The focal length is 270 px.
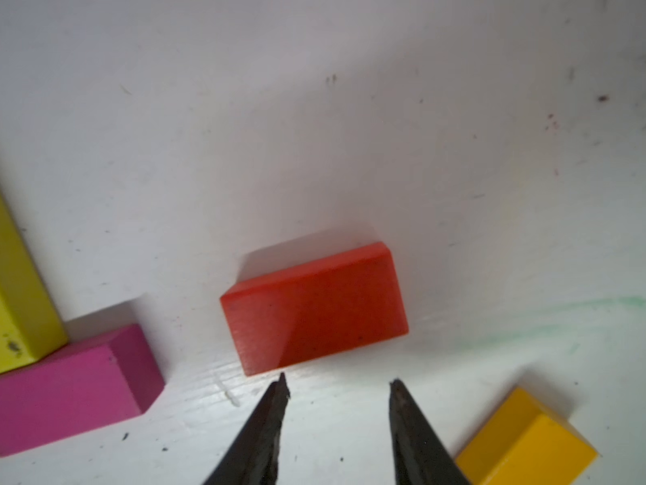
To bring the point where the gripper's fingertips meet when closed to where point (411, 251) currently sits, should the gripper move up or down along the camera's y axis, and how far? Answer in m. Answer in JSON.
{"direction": "up", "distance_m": 0.047}

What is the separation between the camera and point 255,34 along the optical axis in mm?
90

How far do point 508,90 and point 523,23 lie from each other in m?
0.020

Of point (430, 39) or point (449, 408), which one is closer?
point (430, 39)

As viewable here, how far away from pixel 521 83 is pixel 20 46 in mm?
168

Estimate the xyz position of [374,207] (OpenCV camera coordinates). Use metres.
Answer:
(0.019, -0.012, 0.100)

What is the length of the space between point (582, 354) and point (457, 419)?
56 mm

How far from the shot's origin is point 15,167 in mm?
98

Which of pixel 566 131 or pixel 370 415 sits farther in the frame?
pixel 370 415

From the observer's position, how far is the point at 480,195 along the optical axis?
0.098 m

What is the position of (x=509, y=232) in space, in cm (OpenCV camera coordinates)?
(7.0, -0.3, 10.0)

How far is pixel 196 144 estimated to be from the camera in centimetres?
9.7

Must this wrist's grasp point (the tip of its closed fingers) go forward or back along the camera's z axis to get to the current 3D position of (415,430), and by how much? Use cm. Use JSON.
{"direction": "back", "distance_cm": 2.5}

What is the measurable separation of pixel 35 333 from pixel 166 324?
0.042 metres

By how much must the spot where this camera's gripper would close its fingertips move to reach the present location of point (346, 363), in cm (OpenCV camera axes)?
(0.6, -0.4, 1.6)

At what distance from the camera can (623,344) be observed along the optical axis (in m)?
0.105

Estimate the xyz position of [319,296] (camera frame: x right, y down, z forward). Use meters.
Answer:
(-0.001, 0.017, 0.091)

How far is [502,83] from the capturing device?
91 millimetres

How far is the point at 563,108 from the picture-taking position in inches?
3.61

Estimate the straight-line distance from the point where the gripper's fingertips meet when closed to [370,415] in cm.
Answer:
3.1

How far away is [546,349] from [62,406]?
0.185m

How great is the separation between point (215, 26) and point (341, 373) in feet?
0.414

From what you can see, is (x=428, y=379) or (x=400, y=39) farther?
(x=428, y=379)

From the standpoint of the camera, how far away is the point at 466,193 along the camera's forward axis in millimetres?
98

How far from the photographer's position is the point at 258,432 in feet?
0.235
